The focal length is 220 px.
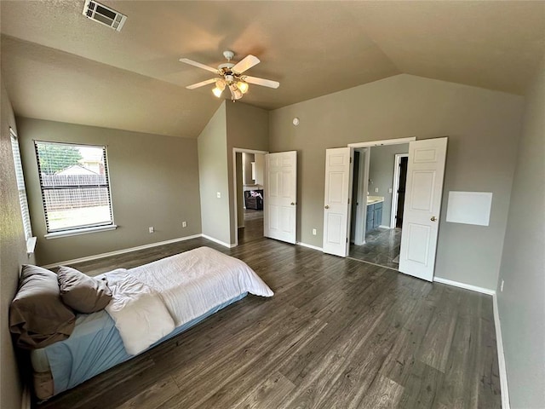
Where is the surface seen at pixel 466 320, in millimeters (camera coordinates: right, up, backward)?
(2132, -1279, -2389)

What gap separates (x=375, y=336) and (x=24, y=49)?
16.4ft

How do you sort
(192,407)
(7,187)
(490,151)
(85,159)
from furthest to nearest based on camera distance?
1. (85,159)
2. (490,151)
3. (7,187)
4. (192,407)

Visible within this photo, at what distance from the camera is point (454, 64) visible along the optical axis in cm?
240

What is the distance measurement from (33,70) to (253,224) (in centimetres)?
543

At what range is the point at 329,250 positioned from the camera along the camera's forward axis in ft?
14.5

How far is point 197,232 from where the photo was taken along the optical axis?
18.8ft

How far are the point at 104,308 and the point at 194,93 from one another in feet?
12.1

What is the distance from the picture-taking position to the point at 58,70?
286 centimetres

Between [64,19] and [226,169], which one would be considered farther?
[226,169]

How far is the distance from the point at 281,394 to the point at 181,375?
0.82 meters

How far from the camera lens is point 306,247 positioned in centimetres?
483

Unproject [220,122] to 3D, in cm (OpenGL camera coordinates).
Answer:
(-112, 176, -465)

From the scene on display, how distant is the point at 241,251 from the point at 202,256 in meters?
1.68

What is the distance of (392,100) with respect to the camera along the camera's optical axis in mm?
3461

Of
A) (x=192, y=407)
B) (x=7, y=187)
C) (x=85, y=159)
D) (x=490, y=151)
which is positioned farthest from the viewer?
(x=85, y=159)

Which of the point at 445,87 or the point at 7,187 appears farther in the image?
the point at 445,87

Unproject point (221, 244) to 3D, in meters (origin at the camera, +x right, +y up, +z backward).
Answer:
(-1.18, -0.93, -5.07)

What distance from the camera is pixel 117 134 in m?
4.34

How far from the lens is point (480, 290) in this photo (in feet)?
9.68

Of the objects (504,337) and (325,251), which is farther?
(325,251)

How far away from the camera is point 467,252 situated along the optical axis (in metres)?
3.01

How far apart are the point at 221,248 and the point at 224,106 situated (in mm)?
3018
